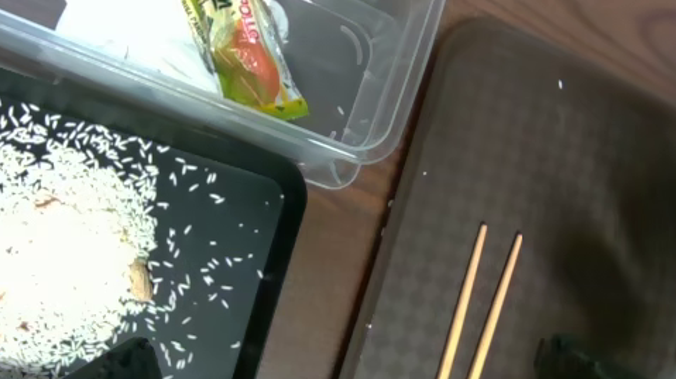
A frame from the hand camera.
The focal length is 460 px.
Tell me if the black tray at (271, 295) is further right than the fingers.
no

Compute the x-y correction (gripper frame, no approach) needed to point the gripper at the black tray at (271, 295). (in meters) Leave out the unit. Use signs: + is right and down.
[-0.049, 0.122]

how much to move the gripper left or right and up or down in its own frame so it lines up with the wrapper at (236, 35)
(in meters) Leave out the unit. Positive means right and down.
[-0.067, -0.038]

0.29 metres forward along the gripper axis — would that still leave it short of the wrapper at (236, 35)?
no

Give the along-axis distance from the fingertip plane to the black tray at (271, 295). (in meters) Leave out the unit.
0.177

